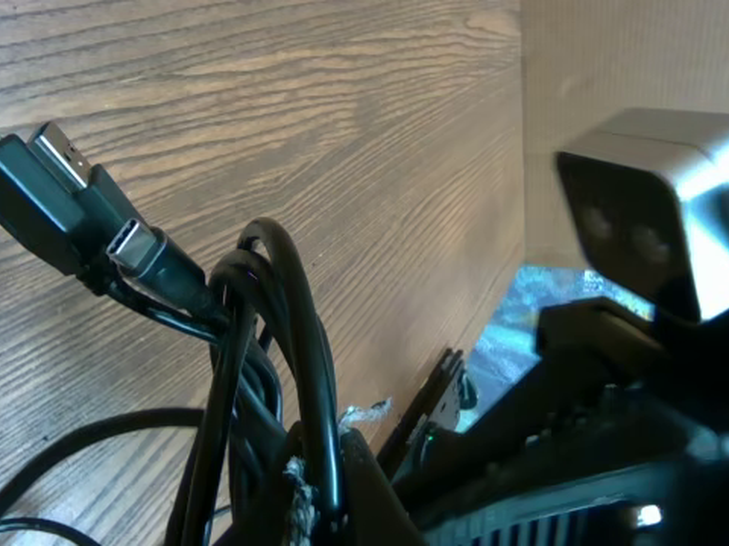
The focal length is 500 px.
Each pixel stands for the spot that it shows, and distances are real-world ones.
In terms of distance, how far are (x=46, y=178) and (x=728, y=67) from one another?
86.4 cm

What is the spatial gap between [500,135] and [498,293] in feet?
0.827

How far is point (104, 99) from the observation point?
0.692ft

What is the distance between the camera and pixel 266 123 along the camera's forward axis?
304 millimetres

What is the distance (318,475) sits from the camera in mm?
72

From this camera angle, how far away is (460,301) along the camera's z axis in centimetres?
65.7

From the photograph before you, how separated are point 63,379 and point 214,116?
15.5 cm

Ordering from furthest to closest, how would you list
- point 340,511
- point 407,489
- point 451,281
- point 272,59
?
point 451,281 > point 272,59 > point 407,489 > point 340,511

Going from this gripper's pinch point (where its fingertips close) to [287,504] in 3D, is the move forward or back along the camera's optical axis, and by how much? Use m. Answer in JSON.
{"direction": "back", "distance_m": 0.033}

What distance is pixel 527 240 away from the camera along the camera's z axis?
37.42 inches

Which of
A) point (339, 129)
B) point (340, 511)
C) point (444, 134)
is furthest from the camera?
point (444, 134)

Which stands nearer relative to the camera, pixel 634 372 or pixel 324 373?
pixel 324 373

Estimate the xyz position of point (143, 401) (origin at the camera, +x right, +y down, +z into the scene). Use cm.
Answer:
(-11.2, 6.5, 24.3)

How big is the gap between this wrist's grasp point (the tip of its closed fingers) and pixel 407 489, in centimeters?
4.1

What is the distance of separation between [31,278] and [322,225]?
0.684ft

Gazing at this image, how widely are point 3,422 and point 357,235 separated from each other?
28.1 cm

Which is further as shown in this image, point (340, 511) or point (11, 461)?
point (11, 461)

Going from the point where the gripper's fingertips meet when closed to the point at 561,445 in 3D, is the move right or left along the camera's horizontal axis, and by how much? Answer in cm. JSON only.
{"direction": "right", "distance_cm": 5.4}

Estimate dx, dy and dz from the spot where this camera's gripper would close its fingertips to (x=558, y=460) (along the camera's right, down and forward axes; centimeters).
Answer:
(5.3, 1.0, 2.4)

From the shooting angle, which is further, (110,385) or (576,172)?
(110,385)

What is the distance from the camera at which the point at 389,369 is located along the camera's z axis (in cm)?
49.0

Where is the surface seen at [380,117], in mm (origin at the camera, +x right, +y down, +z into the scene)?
(13, -135, 429)

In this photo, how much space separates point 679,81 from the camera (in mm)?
731

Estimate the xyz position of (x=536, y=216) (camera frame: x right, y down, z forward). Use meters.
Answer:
(0.313, -0.104, 0.922)

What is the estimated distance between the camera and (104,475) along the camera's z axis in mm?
227

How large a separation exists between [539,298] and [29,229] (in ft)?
3.318

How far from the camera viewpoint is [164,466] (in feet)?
0.848
